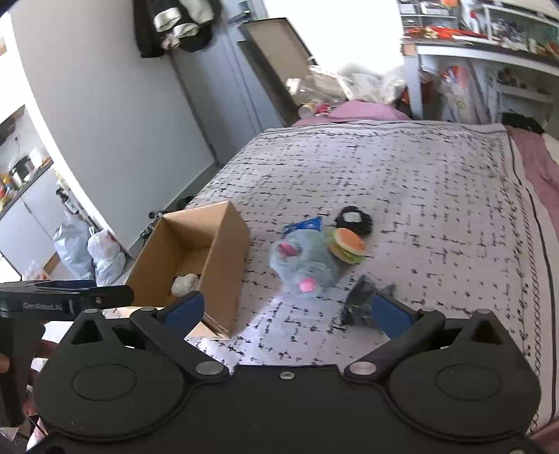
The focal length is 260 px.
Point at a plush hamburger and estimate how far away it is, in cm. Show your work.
Pixel: (346, 244)
Opposite edges: (331, 235), (363, 257)
Apparent span = √((363 - 331)² + (257 - 235)²) = 39 px
True span ≈ 5.3 cm
Distance from the camera = focal length · true span / apparent span = 260 · 5.3 / 39 = 35.3 cm
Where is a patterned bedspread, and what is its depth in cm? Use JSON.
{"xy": [463, 237], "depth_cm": 32.1}
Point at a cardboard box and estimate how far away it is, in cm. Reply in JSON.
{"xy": [166, 257], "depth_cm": 44.4}
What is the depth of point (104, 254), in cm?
122.1
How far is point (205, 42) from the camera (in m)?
1.138
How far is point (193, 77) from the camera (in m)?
1.417
